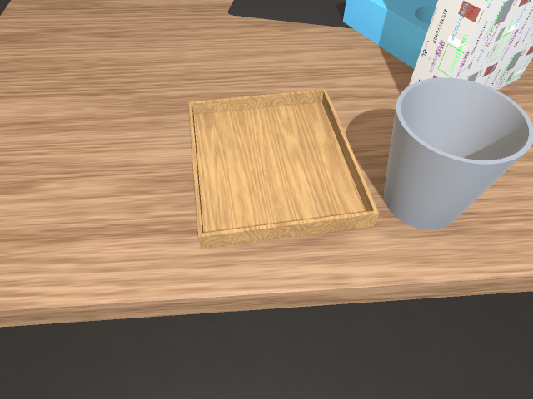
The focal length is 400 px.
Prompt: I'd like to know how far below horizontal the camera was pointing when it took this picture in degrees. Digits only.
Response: 52

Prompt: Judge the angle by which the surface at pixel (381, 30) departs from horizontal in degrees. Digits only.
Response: 90

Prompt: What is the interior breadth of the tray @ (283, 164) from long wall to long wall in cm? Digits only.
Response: 12.4

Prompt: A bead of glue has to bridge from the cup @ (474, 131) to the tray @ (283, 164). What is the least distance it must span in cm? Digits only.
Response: 1.4

